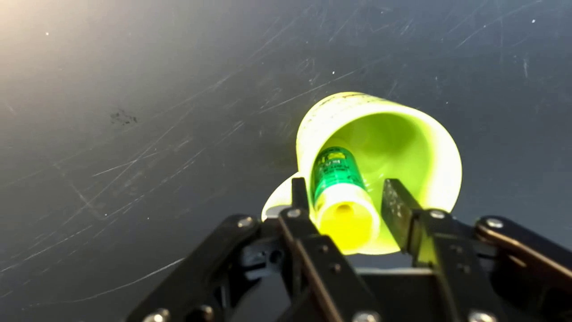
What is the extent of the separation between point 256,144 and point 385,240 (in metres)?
0.126

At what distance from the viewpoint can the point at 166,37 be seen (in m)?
0.241

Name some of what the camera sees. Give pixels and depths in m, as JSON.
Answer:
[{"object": "lime-green mug", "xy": [442, 156], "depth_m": 0.182}, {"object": "paper glue", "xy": [338, 170], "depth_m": 0.179}]

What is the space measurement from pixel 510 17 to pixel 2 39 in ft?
1.223

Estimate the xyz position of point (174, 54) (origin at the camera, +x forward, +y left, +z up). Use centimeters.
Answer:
(24.5, 8.5, 8.1)

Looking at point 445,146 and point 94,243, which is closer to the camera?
point 445,146

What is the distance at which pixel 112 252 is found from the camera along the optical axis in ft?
0.960

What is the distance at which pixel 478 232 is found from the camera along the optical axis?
119 millimetres

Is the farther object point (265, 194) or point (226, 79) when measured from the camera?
point (265, 194)

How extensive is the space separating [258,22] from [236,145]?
9.5 cm

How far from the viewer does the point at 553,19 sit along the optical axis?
244mm

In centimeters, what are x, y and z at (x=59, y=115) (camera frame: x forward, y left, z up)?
(25.6, 17.8, 3.7)

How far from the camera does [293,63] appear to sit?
249mm

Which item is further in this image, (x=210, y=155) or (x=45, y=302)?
(x=45, y=302)

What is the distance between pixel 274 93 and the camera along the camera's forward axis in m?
0.255

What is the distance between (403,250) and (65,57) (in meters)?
0.265

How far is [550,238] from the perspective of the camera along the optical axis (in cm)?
30.0

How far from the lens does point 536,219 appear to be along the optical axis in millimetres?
294
